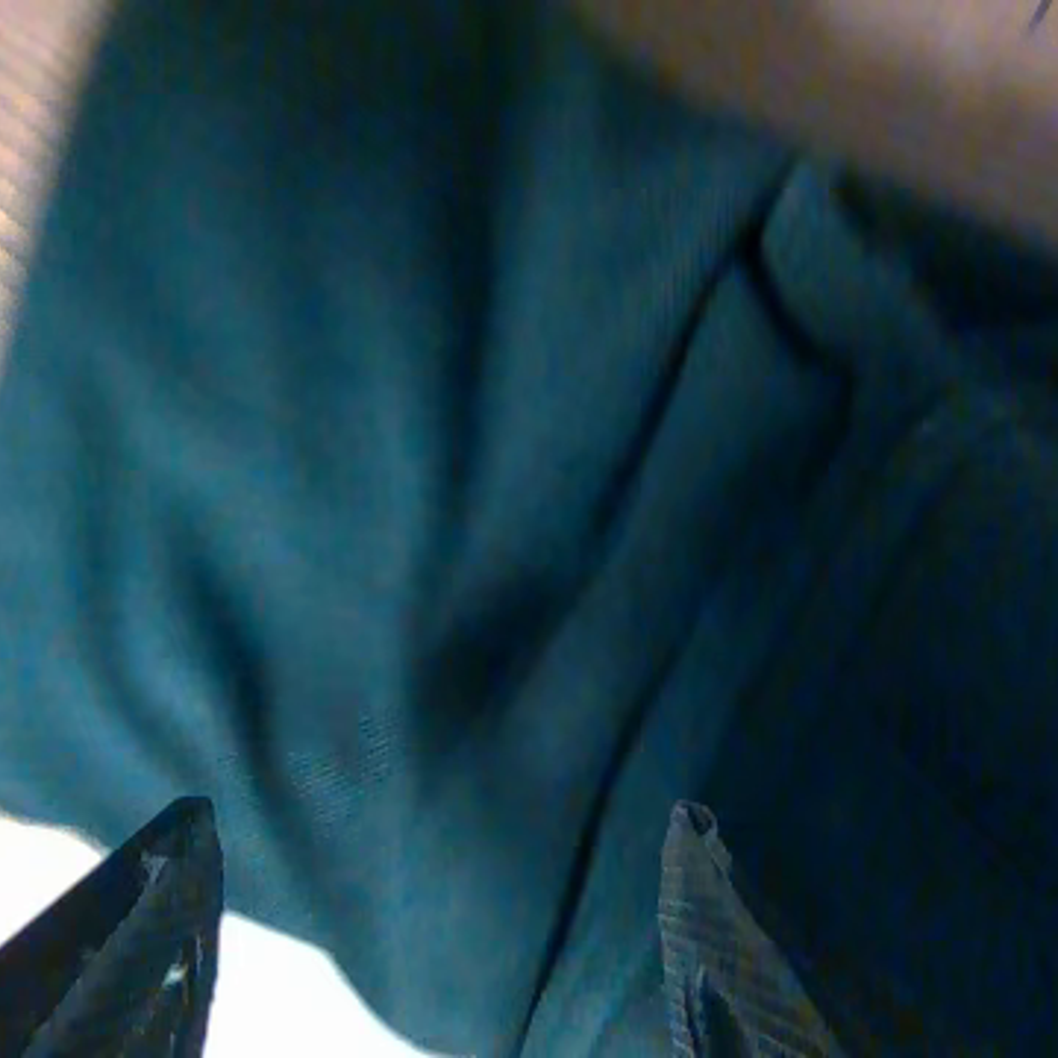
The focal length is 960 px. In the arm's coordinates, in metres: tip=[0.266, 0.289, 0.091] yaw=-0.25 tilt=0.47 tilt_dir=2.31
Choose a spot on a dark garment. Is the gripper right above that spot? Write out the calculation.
Dark garment: at (548, 509)
Going straight down, the gripper lands at: (631, 640)
Offset right in the picture ≈ -0.017 m
Offset up in the picture ≈ 0.022 m
Picture right, in the arm's axes = (cos(yaw), sin(yaw)) = (cos(-0.25), sin(-0.25)) = (0.969, -0.247)
Picture up, in the arm's axes = (-sin(yaw), cos(yaw)) = (0.247, 0.969)
Move = offset right × picture right + offset up × picture up = -0.017 × (0.969, -0.247) + 0.022 × (0.247, 0.969) = (-0.011, 0.026) m
Target = tip + move = (0.266, 0.289) + (-0.011, 0.026) = (0.255, 0.315) m
Distance to move = √((-0.011)² + 0.026²) = 0.028 m
Lined up (within 0.02 m)? 0.028 ≥ 0.02, so no
